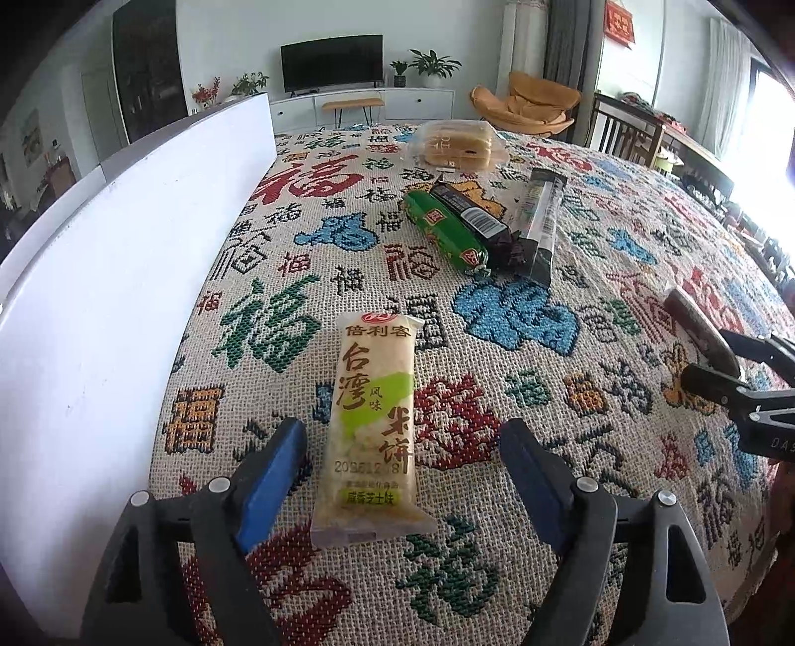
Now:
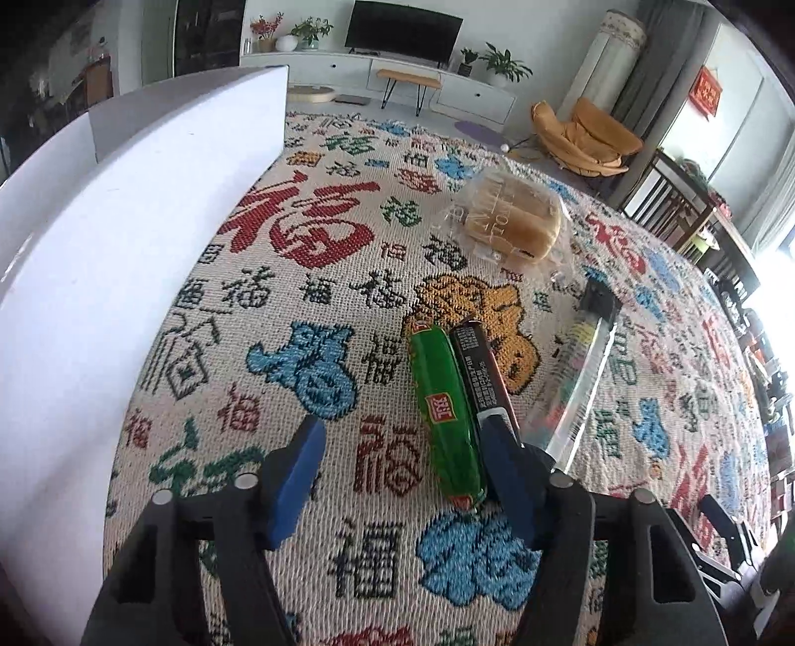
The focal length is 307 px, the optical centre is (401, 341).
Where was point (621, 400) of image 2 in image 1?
[589, 228]
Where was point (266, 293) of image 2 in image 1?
[299, 212]
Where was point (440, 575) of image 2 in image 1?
[481, 325]
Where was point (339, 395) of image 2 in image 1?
[365, 239]
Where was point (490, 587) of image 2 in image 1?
[531, 333]
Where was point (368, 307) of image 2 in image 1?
[372, 202]
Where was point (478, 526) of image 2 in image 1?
[497, 290]
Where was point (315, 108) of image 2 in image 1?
hidden
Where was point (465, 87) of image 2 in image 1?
[406, 97]
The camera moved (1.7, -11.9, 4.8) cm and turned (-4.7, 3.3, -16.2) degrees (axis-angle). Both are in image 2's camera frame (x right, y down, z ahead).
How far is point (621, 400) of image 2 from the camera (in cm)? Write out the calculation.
In image 1: (589, 228)
Lens distortion: too large to triangulate
Depth by eye ~ 19.0 cm
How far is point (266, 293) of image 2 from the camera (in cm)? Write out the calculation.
In image 1: (299, 212)
Lens distortion: too large to triangulate
Depth by eye ~ 16.7 cm
